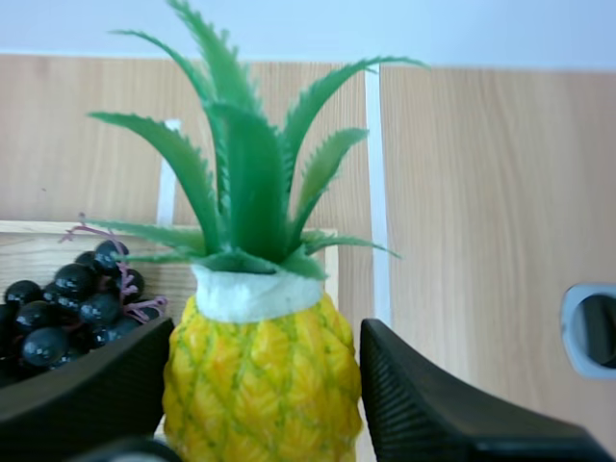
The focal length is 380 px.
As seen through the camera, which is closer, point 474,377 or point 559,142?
point 474,377

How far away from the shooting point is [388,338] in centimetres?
10.4

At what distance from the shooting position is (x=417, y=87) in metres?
0.313

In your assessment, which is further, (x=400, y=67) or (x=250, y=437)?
(x=400, y=67)

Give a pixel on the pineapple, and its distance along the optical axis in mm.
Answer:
[261,385], 89 mm

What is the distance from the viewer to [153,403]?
4.17 inches

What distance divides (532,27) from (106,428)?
1.308ft

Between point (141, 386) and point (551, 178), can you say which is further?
point (551, 178)

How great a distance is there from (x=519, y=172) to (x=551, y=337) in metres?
0.129

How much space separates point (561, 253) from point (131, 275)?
12.17 inches

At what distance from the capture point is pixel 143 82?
1.003ft

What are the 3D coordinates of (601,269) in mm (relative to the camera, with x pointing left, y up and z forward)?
(-224, -27, 286)

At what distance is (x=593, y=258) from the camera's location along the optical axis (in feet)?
0.944

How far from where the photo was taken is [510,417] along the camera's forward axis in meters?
0.062

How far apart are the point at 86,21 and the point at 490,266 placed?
37.8cm

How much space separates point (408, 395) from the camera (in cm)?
7.6

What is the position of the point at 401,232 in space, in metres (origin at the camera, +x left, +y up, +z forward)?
(-0.069, 0.001, 0.287)

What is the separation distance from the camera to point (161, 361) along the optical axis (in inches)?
4.37
